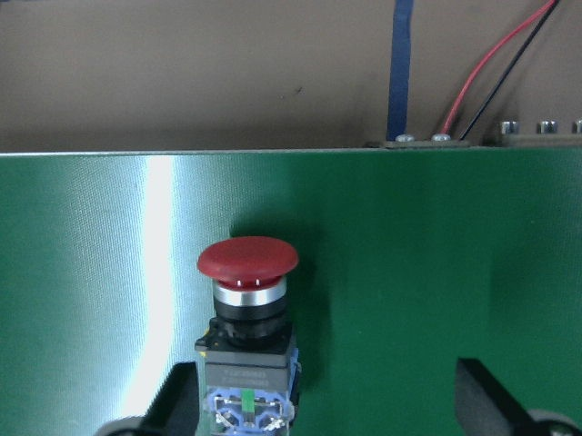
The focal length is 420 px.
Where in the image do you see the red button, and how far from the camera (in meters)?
(247, 328), 0.157 meters

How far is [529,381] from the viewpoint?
182 millimetres

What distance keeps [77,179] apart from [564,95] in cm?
24.7

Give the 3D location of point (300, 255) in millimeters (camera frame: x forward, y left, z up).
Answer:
(184, -3, -16)

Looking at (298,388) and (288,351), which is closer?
(288,351)

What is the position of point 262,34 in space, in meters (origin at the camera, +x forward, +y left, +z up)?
(0.234, 0.017, 0.102)

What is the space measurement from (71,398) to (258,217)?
133mm

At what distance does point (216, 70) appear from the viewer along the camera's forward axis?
24.1 cm

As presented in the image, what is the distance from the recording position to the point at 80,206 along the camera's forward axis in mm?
191

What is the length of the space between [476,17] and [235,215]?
6.44 inches

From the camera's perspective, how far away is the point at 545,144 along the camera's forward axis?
0.164 m

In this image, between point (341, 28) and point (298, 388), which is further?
point (341, 28)

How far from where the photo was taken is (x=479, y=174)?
169mm

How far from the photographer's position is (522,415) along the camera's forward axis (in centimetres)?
11.0

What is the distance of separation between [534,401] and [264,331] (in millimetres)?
124

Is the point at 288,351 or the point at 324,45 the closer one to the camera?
the point at 288,351

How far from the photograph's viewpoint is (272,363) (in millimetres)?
153

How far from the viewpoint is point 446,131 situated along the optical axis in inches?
9.05
